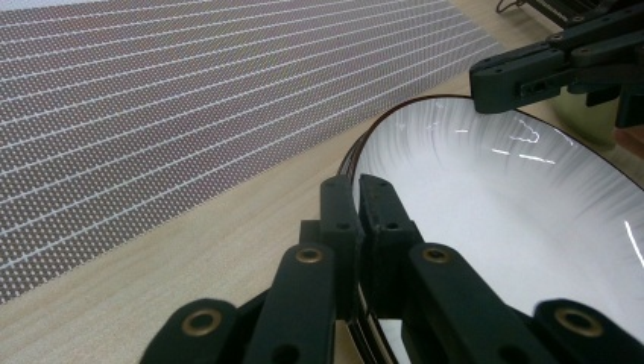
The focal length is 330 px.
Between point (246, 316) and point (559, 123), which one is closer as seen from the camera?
point (246, 316)

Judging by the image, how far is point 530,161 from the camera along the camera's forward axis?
0.19 meters

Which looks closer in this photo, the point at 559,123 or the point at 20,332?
the point at 20,332

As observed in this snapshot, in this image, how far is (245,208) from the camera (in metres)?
0.16

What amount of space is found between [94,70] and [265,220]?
122 millimetres

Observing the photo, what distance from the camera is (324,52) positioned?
0.792ft

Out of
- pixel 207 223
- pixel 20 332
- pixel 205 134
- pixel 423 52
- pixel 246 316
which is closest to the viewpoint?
pixel 246 316

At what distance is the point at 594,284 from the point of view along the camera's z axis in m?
0.18

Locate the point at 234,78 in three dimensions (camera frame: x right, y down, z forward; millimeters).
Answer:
(-53, -63, 200)

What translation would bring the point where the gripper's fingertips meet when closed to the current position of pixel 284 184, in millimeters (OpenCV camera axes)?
(-29, -6, 56)

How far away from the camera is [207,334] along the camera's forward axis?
54mm

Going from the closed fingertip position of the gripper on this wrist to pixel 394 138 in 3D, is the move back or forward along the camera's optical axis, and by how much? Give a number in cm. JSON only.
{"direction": "forward", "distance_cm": 5.7}

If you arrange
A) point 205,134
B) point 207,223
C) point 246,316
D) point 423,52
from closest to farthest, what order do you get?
point 246,316, point 207,223, point 205,134, point 423,52

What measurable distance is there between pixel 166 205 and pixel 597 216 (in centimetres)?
22.6

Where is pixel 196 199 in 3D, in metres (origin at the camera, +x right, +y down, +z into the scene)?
(-0.058, 0.008, 0.151)

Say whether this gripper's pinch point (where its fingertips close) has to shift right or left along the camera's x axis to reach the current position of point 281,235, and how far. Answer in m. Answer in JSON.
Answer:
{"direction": "left", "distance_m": 0.029}

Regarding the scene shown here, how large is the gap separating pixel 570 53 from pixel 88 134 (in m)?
0.24

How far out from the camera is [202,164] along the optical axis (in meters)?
0.16

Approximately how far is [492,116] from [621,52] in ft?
0.19

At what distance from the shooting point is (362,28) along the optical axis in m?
0.28

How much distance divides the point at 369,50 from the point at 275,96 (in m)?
0.10

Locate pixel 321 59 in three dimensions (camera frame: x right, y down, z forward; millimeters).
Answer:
(-1, -87, 235)

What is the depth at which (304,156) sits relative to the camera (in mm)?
183

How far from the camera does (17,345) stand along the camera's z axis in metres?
0.11

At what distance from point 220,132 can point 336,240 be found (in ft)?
0.39

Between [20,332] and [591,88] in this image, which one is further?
[591,88]

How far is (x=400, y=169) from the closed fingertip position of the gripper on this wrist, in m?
0.07
